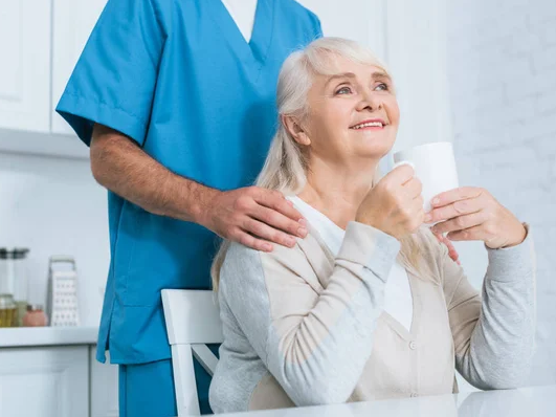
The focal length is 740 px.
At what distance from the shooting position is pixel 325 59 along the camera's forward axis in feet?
4.10

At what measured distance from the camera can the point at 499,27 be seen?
94.3 inches

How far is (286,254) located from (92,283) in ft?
4.95

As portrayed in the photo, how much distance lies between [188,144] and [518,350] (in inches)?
26.3

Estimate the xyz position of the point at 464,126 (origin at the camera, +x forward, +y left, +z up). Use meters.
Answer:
(2.50, -0.63, 0.28)

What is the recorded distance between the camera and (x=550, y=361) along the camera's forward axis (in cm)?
219

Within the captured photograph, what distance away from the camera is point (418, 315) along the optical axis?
43.0 inches

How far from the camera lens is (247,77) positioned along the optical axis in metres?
1.42

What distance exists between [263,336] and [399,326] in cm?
20

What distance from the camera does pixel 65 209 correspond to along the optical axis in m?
2.40

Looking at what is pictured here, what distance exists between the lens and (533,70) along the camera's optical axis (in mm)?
2268

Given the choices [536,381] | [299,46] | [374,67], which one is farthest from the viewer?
[536,381]

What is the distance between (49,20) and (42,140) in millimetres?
350

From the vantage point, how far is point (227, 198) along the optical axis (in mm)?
1084

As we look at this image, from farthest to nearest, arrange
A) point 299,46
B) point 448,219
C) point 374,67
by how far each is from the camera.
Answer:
point 299,46
point 374,67
point 448,219

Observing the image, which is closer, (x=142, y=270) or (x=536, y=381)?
(x=142, y=270)

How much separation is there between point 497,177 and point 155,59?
1.37m

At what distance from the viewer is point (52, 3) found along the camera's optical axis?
213 cm

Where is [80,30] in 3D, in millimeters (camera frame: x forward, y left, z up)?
(2155, 577, 517)

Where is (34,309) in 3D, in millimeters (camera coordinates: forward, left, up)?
(2172, 717, -297)

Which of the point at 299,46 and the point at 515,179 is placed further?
the point at 515,179

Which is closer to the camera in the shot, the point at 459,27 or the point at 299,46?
the point at 299,46

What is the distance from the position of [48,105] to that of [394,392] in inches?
57.4
